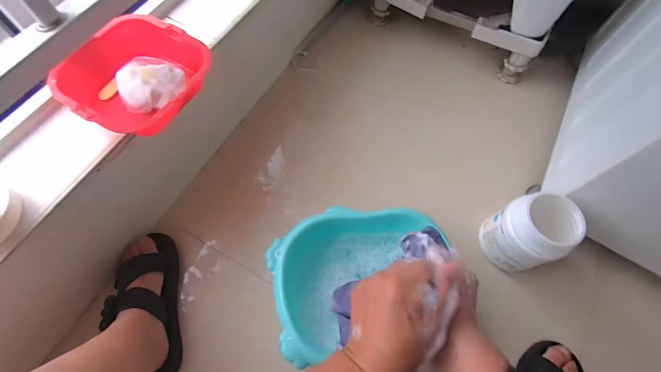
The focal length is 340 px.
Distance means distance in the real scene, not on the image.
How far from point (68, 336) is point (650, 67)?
102.9cm

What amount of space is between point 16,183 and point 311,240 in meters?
0.444

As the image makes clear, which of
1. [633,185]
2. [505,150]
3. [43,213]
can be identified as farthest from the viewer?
[505,150]

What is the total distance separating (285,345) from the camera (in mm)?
503

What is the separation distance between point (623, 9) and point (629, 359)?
28.07 inches

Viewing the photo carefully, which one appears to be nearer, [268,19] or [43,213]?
[43,213]

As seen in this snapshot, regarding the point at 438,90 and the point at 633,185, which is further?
the point at 438,90

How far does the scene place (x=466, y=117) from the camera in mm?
892

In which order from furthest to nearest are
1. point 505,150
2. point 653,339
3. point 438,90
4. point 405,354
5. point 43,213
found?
1. point 438,90
2. point 505,150
3. point 653,339
4. point 43,213
5. point 405,354

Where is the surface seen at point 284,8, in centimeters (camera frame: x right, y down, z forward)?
(-9.7, -37.2, 69.9)

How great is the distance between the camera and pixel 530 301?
2.256 feet

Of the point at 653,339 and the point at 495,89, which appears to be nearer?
the point at 653,339

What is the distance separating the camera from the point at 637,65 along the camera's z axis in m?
0.572

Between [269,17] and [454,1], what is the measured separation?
619 mm

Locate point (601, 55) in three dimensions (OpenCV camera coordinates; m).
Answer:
(0.592, -0.286, 0.747)

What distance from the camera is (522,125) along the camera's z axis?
2.655ft

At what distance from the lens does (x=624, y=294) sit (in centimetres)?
63.3

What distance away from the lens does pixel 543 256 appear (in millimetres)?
546

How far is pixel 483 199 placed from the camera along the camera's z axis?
0.831 meters

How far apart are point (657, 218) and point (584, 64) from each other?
18.34 inches

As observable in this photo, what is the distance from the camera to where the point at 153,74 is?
0.477 metres

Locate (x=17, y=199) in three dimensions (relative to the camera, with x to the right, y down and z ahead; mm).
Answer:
(-397, 17, 419)

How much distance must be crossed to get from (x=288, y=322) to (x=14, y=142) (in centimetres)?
46.7
